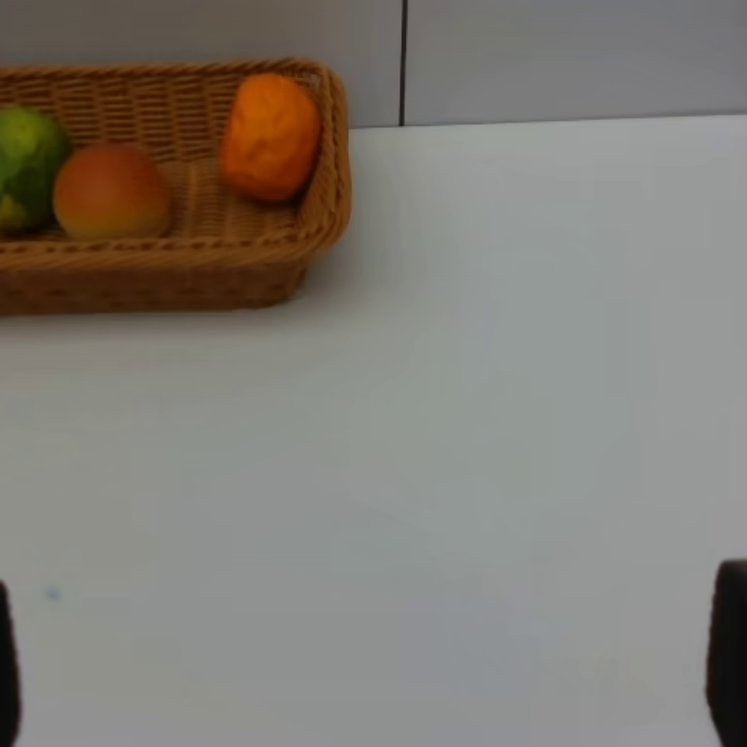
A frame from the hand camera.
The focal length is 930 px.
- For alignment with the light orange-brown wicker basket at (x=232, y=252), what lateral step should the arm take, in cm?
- Estimate: 5.3 cm to the left.
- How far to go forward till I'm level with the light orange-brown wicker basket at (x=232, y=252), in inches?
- The light orange-brown wicker basket at (x=232, y=252): 14.6 in.
